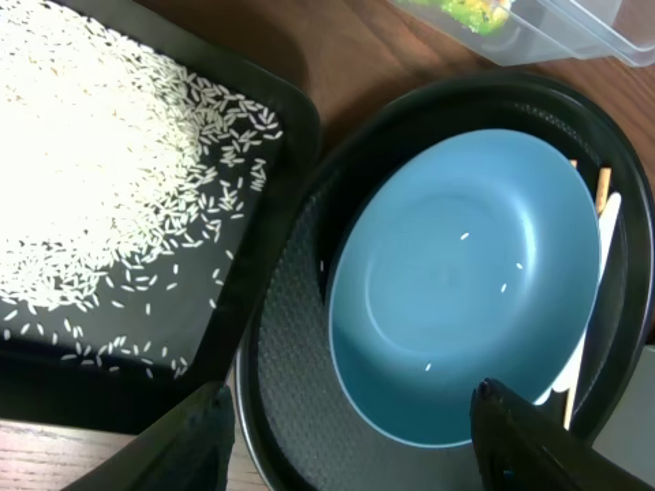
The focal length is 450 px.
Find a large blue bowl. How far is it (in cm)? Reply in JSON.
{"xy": [464, 287], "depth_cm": 32.2}
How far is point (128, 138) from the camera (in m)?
0.218
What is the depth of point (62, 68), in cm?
20.2
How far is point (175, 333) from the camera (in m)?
0.249
